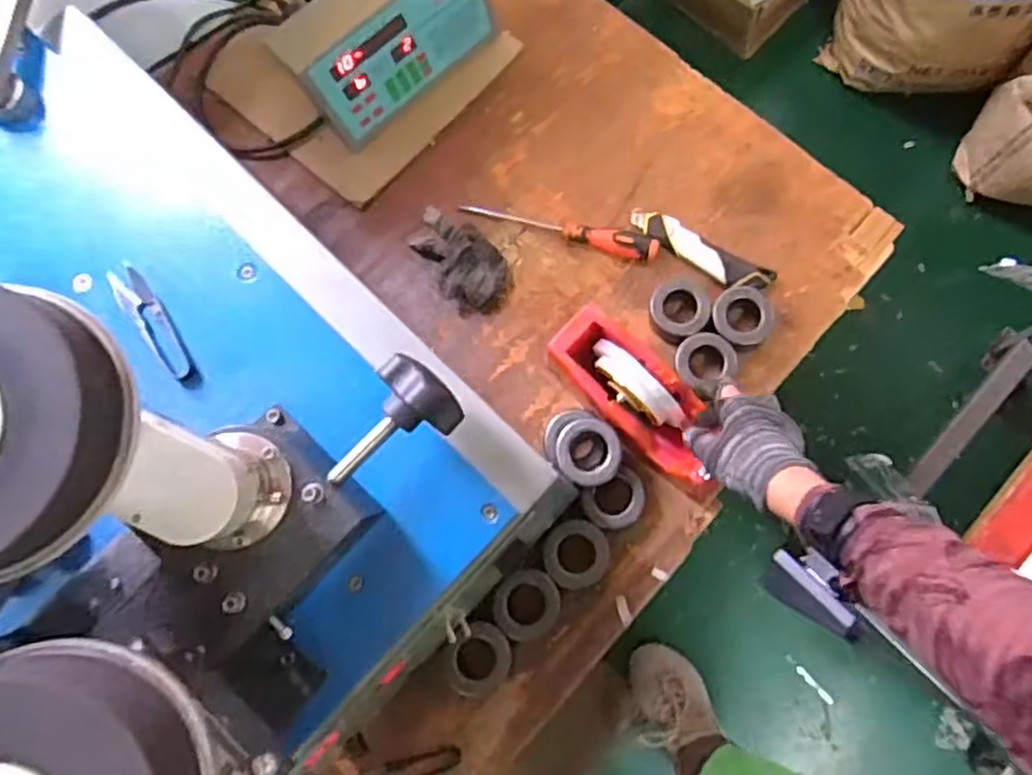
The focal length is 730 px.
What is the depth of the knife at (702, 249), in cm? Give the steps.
Edges: (632, 213), (767, 287)
True span parallel to the image plane ≈ 16.7 cm
Span in pixels = √((767 − 632)² + (287 − 213)²) = 154 px
Depth = focal length × true span ÷ span in pixels = 730 × 16.7 ÷ 154 = 79.2 cm
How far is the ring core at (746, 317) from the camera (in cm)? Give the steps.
Edges: (743, 285), (744, 349)
True span parallel to the image plane ≈ 6.6 cm
Span in pixels = √((744 − 743)² + (349 − 285)²) = 64 px
Depth = focal length × true span ÷ span in pixels = 730 × 6.6 ÷ 64 = 75.3 cm
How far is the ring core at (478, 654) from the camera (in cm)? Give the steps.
Edges: (478, 619), (478, 697)
True span parallel to the image plane ≈ 7.1 cm
Span in pixels = 697 − 619 = 78 px
Depth = focal length × true span ÷ span in pixels = 730 × 7.1 ÷ 78 = 66.4 cm
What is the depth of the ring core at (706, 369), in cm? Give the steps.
Edges: (689, 336), (724, 386)
True span parallel to the image plane ≈ 6.3 cm
Span in pixels = √((724 − 689)² + (386 − 336)²) = 61 px
Depth = focal length × true span ÷ span in pixels = 730 × 6.3 ÷ 61 = 75.4 cm
